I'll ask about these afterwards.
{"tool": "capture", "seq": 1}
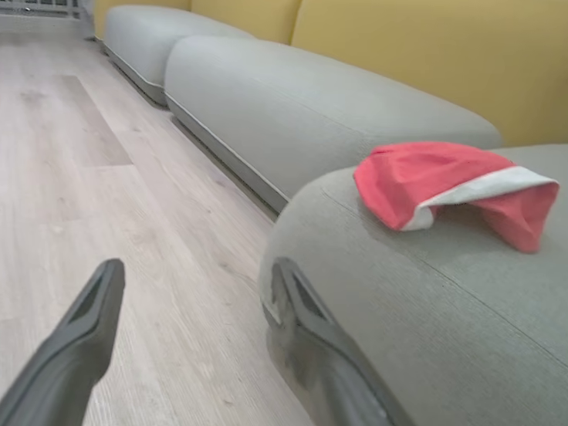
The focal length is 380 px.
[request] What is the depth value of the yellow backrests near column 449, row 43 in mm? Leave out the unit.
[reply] 1272
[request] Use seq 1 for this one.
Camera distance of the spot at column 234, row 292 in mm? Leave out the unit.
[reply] 825
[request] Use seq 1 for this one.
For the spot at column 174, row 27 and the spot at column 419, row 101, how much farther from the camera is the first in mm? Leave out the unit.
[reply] 582
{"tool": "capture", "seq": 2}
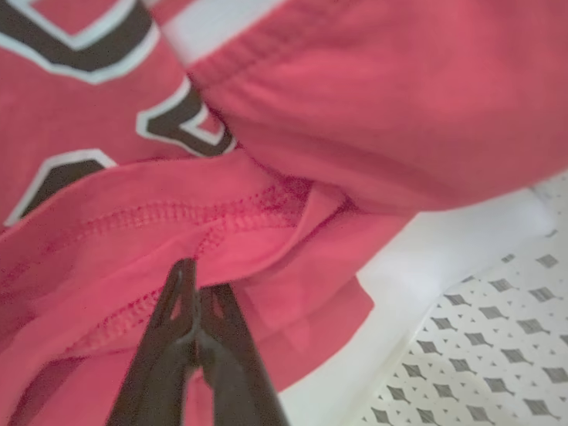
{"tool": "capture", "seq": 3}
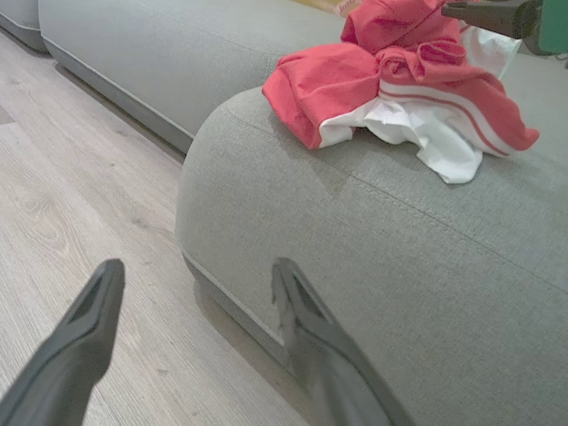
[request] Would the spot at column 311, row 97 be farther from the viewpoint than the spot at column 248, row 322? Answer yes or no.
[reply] No.
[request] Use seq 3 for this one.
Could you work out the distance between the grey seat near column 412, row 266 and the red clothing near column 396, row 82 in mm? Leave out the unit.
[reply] 172
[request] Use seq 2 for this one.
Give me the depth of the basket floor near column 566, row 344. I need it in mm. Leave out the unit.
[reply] 141
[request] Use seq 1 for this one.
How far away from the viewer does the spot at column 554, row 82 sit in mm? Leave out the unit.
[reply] 1081
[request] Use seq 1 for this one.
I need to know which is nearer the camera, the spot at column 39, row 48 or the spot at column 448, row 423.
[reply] spot at column 448, row 423
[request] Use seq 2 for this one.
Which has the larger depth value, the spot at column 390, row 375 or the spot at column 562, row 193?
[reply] spot at column 390, row 375
